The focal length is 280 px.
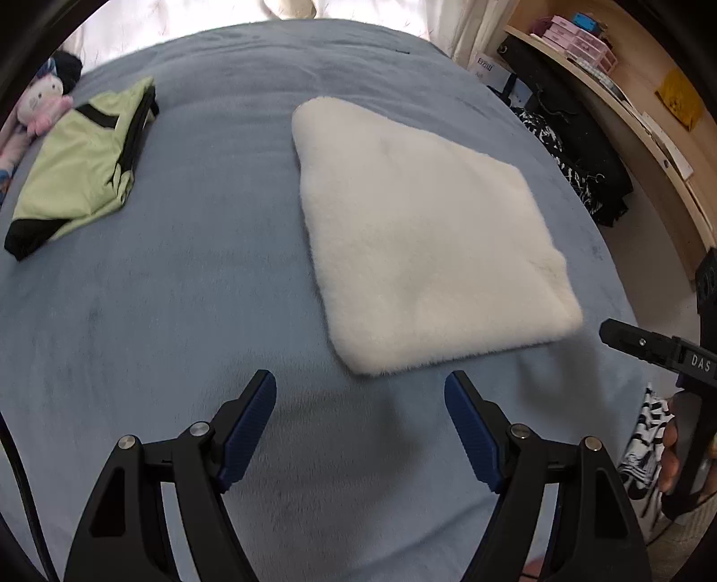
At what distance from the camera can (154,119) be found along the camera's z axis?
0.301m

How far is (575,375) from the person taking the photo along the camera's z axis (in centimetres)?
26.3

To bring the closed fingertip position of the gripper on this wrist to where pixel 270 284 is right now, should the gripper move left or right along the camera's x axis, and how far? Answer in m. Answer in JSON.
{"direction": "left", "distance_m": 0.075}

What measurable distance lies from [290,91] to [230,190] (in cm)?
27.5

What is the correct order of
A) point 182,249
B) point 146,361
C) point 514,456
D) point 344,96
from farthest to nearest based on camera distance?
point 344,96 → point 182,249 → point 146,361 → point 514,456

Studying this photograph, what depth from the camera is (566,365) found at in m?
0.265

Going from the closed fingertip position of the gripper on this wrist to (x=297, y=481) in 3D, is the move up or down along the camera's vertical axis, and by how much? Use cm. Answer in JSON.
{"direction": "down", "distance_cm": 10.5}

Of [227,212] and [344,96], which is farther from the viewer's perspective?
[344,96]

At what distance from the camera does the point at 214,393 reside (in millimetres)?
192

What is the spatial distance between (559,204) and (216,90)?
70.3 cm

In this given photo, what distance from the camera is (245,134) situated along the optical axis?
0.318 metres

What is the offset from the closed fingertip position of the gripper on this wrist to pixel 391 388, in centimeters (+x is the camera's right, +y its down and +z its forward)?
(3.2, 3.8, 9.5)

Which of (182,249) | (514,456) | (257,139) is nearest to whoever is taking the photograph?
(514,456)

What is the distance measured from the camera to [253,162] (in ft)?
0.980

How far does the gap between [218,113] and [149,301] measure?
0.331 metres

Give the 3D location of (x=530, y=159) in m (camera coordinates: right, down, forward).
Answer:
(0.388, -0.318, 0.459)

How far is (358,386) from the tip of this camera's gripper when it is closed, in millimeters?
94

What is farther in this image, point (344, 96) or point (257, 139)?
point (344, 96)

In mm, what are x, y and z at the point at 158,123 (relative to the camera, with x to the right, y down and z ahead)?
(-332, -303, 303)

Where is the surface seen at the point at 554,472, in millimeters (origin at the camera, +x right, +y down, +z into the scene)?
(58, 49, 53)

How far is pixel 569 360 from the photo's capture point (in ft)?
0.887

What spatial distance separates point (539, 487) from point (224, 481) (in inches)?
3.24

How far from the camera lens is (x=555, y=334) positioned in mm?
244

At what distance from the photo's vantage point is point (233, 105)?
34.2 cm

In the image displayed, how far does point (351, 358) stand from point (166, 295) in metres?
0.179

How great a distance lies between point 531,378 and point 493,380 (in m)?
0.053

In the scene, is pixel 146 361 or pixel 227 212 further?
pixel 227 212
